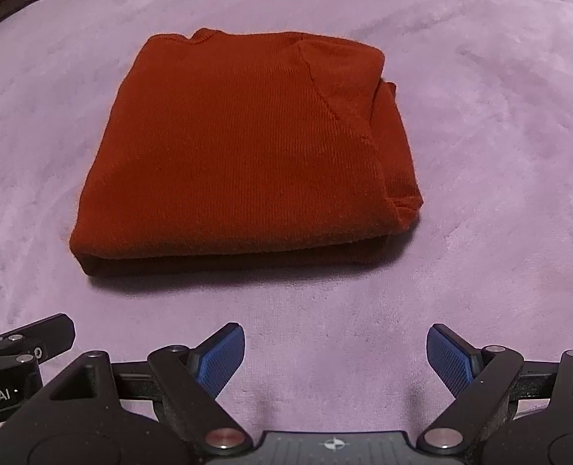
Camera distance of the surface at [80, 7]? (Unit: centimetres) Depth: 56.7 cm.
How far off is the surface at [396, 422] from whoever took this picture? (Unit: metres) It's about 0.173 m away.
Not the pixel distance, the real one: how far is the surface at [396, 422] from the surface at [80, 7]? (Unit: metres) Estimated: 0.845 m.
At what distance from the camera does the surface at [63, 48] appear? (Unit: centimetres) 47.6 cm, roughly.
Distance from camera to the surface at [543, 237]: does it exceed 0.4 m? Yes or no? No.
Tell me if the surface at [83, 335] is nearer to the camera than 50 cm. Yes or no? Yes.
